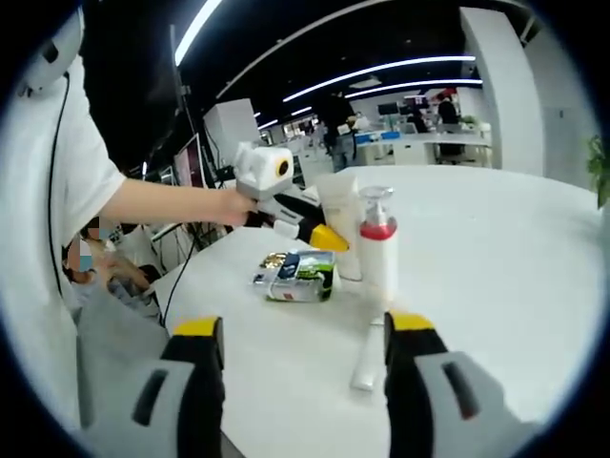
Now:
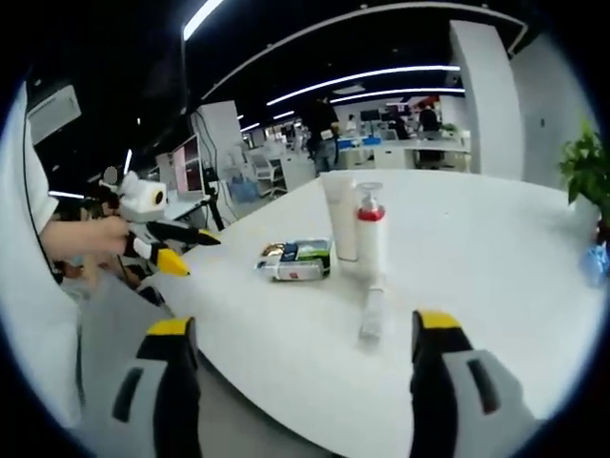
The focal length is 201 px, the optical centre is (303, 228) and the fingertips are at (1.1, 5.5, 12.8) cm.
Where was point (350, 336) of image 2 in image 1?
[346, 378]
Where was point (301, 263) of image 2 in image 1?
[297, 282]
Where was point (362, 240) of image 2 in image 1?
[367, 258]
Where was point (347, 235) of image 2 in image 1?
[350, 249]
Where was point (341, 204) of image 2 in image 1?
[343, 213]
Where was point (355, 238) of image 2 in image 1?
[360, 254]
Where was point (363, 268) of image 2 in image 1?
[369, 292]
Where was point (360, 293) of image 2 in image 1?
[363, 322]
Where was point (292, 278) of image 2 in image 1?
[286, 298]
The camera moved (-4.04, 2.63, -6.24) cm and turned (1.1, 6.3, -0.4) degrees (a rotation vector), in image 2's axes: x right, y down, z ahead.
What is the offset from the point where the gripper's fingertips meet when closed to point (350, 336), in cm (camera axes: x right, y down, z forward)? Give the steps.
Same point in image 1: (346, 378)
Lens distortion: too large to triangulate
Estimated depth ~ 23.8 cm
Right of the camera ~ 6.4 cm
Down from the camera ~ 14.6 cm
From the fingertips = (right, down, depth) - fingertips = (6.4, 14.6, 23.8) - (1.1, 5.5, 12.8) = (5.3, 9.1, 11.0) cm
Would closing now pinch that exact spot? no
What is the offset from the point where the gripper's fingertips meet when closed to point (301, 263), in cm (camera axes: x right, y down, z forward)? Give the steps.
Same point in image 1: (297, 282)
Lens distortion: small
With the camera's turn undone = (297, 282) rotated by (-1.1, -6.3, 0.4) degrees = (274, 287)
Disparity in x = 274 - 301 = -27 px
Pixels from centre = 274 - 303 = -29 px
Depth = (focal length * move right - pixels from centre * move ahead) / disparity = (201 * (-4.04) - (-29) * (-6.24)) / (-27) = (-812.04 - 180.96) / (-27) = -993 / (-27) = 36.8 cm
Right of the camera = (x - centre x) * depth / focal length = (301 - 303) * 36.8 / 201 = -0.4 cm
Down from the camera = (y - centre y) * depth / focal length = (263 - 228) * 36.8 / 201 = 6.4 cm
From the fingertips = (right, down, depth) - fingertips = (-0.4, 6.4, 36.8) - (1.1, 5.5, 12.8) = (-1.5, 0.9, 24.0) cm
Would closing now pinch that exact spot? no
